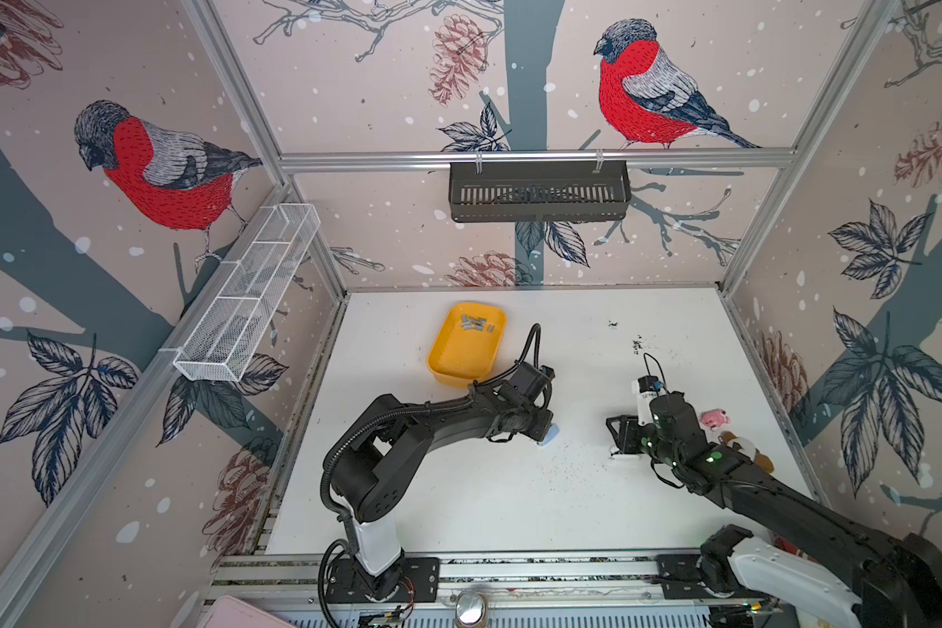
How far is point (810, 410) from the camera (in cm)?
92.8
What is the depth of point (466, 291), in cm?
127.9
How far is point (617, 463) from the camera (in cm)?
89.0
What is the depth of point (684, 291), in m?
1.236
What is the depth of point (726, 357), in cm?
107.1
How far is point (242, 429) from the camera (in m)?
0.853
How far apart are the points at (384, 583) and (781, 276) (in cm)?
108.0
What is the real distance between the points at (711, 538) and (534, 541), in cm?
31.8
